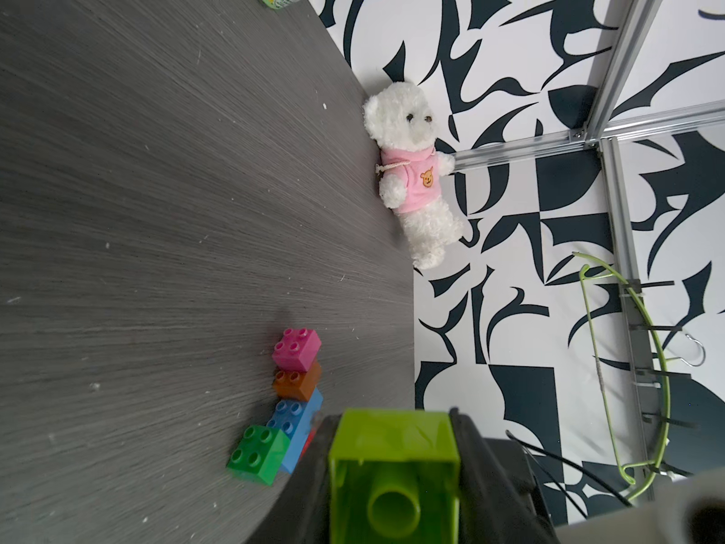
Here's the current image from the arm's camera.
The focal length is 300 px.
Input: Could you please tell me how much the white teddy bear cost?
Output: I'm afraid I can't tell its price from a photo.
Input: How much distance separates the camera from the spot at (536,372), in cm?
Output: 61.8 centimetres
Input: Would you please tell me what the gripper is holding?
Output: A lime green toy brick
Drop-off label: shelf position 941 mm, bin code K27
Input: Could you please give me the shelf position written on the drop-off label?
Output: 941 mm
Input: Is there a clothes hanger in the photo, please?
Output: Yes, there is.
Input: How far back from the lime lego brick located at (394,443) is the spot at (84,261) along the optical axis, in cm?
Output: 9.7 centimetres
